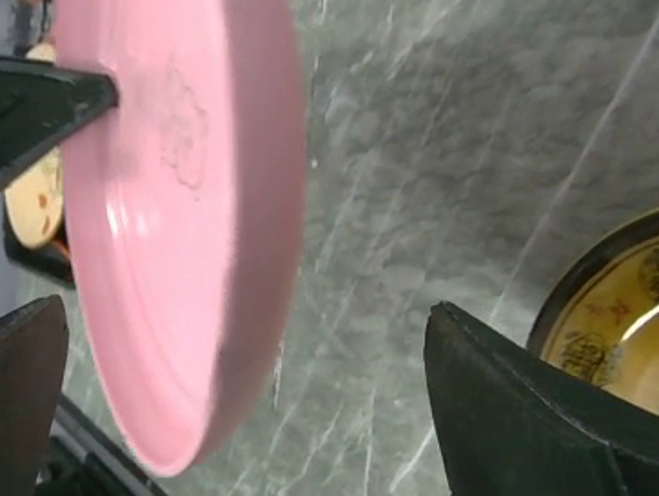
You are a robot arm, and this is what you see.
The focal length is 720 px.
1. Q: distance between point (442, 39) and point (585, 204)?
1. 10.5cm
2. 5.7cm
1. 10.5cm
2. Can you tell me whether point (431, 102) or point (585, 204) is closer to the camera?
1. point (585, 204)
2. point (431, 102)
1. point (585, 204)
3. In three-dimensional space, how far apart are point (565, 427) and point (481, 15)?
1. 49.5cm
2. 26.0cm
3. 94.2cm
2. 26.0cm
4. Does point (481, 15) fall at a range of less than 60cm from the camera?
1. No
2. Yes
2. Yes
